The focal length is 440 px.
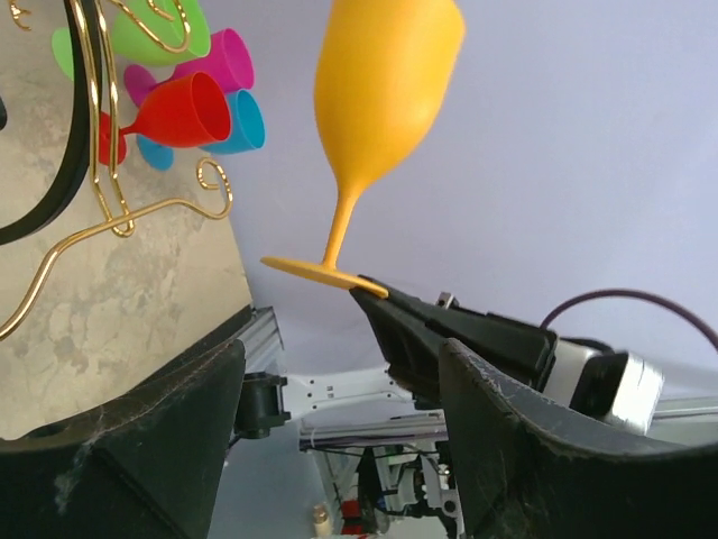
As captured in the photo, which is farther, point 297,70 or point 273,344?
point 273,344

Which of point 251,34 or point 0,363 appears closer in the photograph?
point 0,363

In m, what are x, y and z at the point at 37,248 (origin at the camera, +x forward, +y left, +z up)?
(0.462, 0.351, 0.026)

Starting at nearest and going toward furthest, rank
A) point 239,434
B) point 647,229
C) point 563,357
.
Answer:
point 563,357 → point 239,434 → point 647,229

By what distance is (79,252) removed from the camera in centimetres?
50.9

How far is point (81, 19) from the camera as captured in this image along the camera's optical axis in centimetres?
20.8

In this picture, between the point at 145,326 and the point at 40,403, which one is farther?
the point at 145,326

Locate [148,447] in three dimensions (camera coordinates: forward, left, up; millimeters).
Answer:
(78, 39, -32)

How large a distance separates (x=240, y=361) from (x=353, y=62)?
171mm

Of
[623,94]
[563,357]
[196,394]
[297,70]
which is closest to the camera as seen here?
[196,394]

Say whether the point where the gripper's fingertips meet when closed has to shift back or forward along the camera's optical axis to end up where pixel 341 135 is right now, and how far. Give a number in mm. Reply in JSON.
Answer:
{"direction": "forward", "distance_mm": 94}

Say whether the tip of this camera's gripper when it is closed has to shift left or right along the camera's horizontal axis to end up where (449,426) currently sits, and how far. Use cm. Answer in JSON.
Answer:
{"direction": "right", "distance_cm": 3.3}

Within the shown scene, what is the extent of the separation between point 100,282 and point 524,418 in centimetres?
57.5

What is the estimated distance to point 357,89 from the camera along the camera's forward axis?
232 mm

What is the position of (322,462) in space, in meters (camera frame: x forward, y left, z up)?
(1.037, 0.100, -0.450)

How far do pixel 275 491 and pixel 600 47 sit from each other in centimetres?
93.5

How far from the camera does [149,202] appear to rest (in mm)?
635

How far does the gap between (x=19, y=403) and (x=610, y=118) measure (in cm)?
84.9

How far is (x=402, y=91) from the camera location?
231 mm

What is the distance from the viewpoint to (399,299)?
0.883 ft

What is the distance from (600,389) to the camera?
24.8 cm

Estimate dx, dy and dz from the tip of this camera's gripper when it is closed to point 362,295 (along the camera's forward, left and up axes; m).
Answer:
(0.118, -0.007, 0.011)

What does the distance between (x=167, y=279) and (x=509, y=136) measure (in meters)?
0.588

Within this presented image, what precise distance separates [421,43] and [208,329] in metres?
0.609

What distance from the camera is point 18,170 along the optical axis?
0.455m

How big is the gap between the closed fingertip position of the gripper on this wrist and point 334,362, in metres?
0.797

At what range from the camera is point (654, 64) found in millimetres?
640
